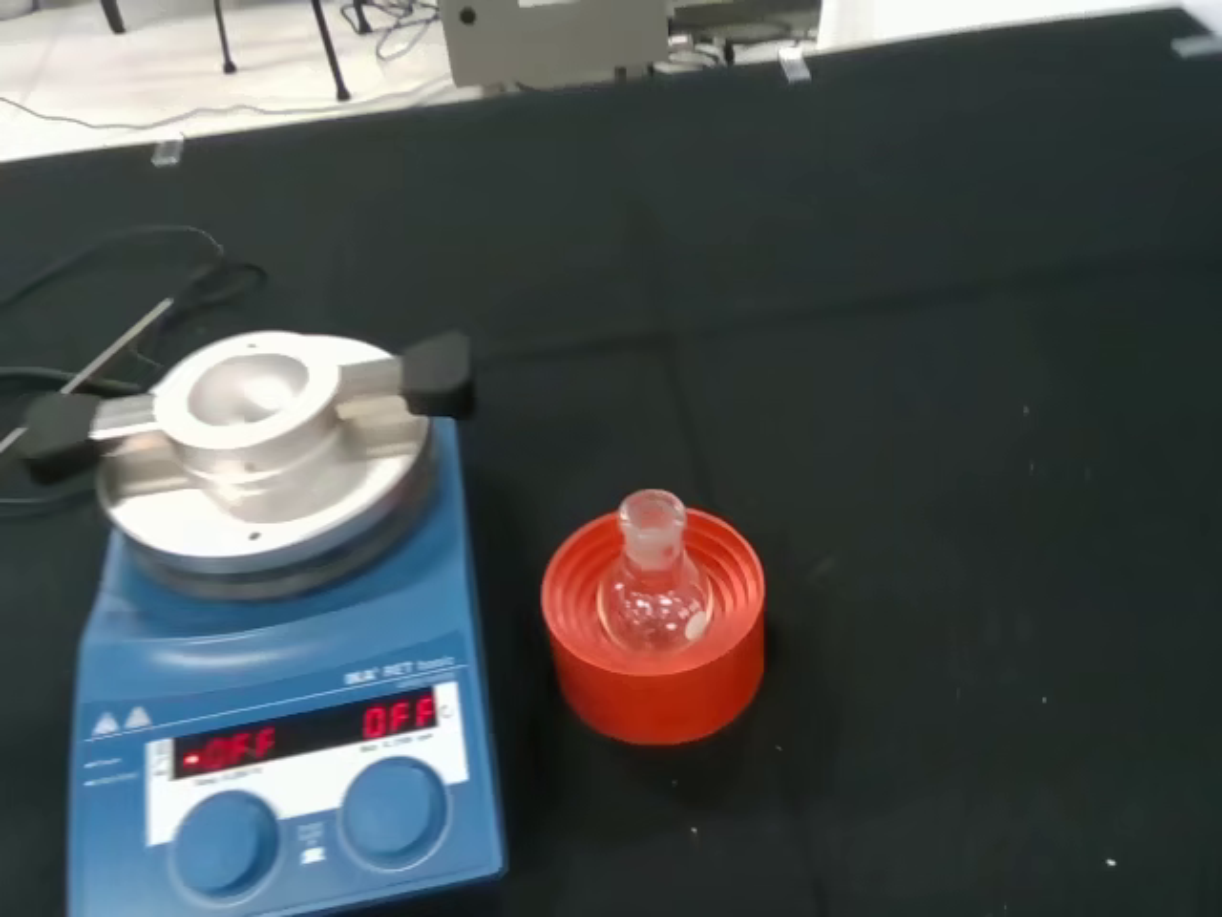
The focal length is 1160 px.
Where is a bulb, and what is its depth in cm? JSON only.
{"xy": [655, 600], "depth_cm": 48.2}
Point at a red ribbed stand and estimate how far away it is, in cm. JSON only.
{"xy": [642, 698], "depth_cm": 47.0}
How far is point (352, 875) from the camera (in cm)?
42.8
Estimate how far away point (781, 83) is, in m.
0.92
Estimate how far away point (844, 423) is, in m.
0.63
